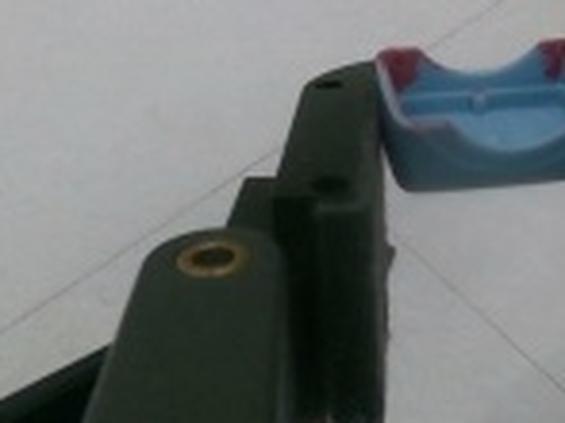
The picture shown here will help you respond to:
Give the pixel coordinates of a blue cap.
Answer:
(501, 113)

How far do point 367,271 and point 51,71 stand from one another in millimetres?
154

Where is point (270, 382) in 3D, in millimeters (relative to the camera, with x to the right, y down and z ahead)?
(-1, 13, 65)

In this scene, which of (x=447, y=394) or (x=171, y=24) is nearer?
(x=447, y=394)

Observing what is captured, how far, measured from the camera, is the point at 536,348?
15.7cm

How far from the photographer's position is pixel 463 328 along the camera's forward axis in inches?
6.38

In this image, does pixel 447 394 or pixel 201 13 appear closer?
pixel 447 394

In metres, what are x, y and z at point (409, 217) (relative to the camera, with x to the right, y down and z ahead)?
(0.028, 0.001, 0.179)

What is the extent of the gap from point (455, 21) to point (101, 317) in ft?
0.367

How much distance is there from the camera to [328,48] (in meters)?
0.211

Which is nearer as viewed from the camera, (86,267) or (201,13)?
(86,267)

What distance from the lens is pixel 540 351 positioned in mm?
157

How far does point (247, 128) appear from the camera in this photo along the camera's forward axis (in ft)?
0.652

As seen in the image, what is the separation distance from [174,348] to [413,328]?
0.333 feet

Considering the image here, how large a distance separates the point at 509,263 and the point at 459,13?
76 mm

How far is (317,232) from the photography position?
81 mm

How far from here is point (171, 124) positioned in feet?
0.664

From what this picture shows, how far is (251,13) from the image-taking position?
221 millimetres
